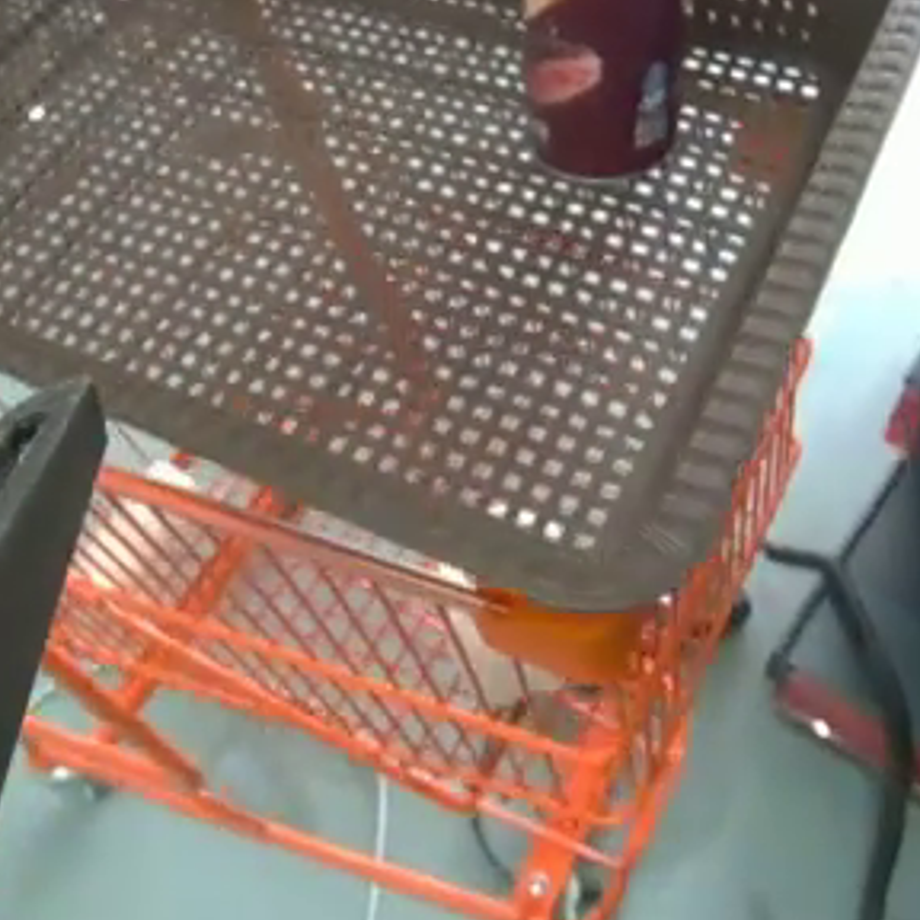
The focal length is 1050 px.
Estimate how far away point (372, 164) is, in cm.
47.3
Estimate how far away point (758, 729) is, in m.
1.04
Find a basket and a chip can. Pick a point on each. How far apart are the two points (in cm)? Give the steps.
Basket: pixel (202, 279), depth ~ 44.9 cm
Chip can: pixel (608, 43), depth ~ 39.3 cm
Difference across the image ~ 18.3 cm
Depth difference = 44.9 - 39.3 = 5.6 cm
Distance = sqrt(difference across the image**2 + depth difference**2) = sqrt(18.3**2 + 5.6**2) = 19.1 cm
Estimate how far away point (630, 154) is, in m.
0.43
